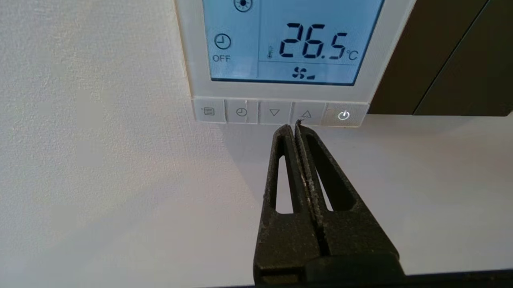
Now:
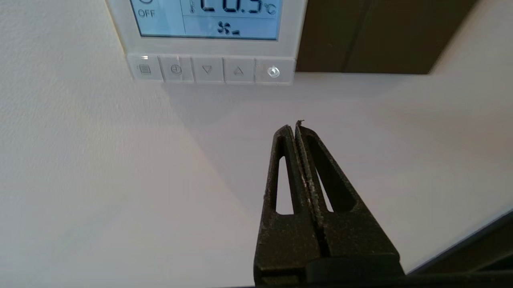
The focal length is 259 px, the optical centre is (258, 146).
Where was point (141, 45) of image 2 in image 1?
[209, 88]
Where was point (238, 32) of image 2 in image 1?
[313, 77]
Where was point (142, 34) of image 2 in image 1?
[212, 78]
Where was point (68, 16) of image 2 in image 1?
[134, 57]
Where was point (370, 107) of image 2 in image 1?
[432, 147]
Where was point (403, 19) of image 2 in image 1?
[493, 63]
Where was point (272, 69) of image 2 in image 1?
[343, 113]
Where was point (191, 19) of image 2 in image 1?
[267, 64]
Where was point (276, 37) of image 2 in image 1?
[353, 83]
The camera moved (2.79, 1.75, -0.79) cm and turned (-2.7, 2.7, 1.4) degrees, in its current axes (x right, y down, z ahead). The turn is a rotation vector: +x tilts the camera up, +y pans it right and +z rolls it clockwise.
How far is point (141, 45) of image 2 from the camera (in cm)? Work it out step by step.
Same point in image 1: (209, 88)
Lens distortion: small
Corrected for the turn = (209, 88) rotated by (2.7, -2.7, -1.4) degrees = (194, 76)
Disparity in x = 194 - 141 = 53 px
Pixels from centre = 194 - 258 = -64 px
Depth = (focal length * move right - pixels from centre * move ahead) / disparity = (259 * 2.79 - (-64) * (-0.79)) / 53 = (722.61 - 50.56) / 53 = 672.05 / 53 = 12.7 cm
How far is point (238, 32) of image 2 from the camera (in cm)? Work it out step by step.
Same point in image 1: (313, 77)
Lens distortion: small
Corrected for the turn = (313, 77) rotated by (2.7, -2.7, -1.4) degrees = (299, 63)
Disparity in x = 299 - 238 = 61 px
Pixels from centre = 299 - 258 = 41 px
Depth = (focal length * move right - pixels from centre * move ahead) / disparity = (259 * 2.79 - 41 * (-0.79)) / 61 = (722.61 - (-32.39)) / 61 = 755 / 61 = 12.4 cm
